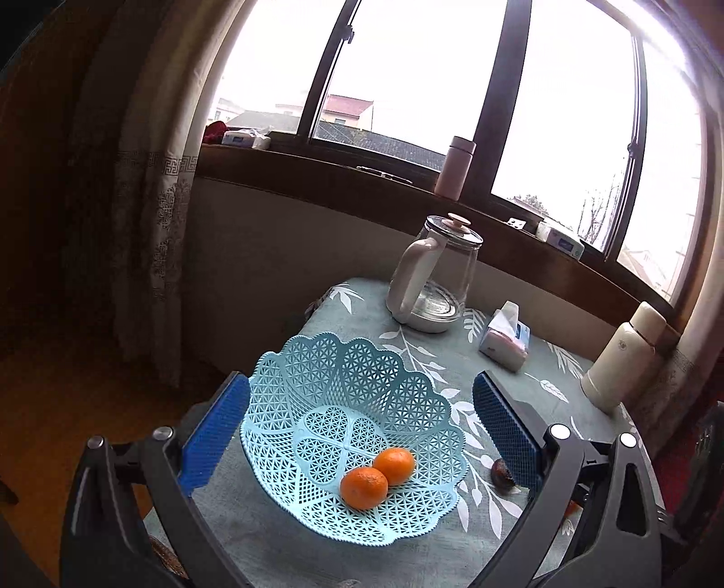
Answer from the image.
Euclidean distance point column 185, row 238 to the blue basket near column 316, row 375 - 82.0 centimeters.
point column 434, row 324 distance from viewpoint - 49.0 centimeters.
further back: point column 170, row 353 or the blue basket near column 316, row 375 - Point column 170, row 353.
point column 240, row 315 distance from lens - 87.1 centimeters.
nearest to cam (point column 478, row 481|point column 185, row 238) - Point column 478, row 481.
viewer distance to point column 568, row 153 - 61.0 centimeters.
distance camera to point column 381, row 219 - 66.3 centimeters.
